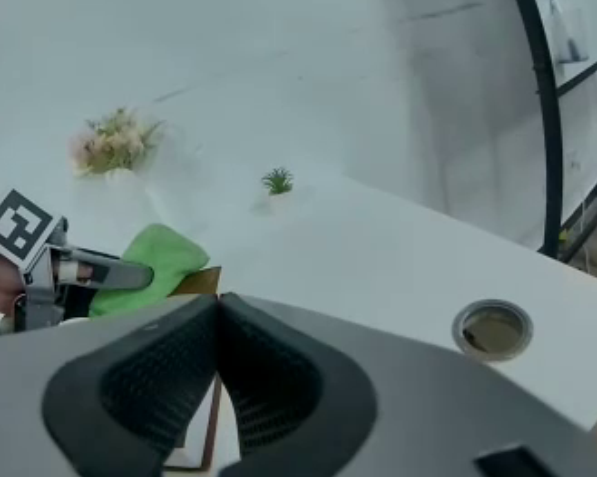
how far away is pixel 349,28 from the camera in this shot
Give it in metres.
0.542 m
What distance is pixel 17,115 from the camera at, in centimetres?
36.5 cm
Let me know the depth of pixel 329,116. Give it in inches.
24.0 in
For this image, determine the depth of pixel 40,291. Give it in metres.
0.193 m
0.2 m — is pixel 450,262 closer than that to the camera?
no
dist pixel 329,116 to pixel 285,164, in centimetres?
15.4 cm
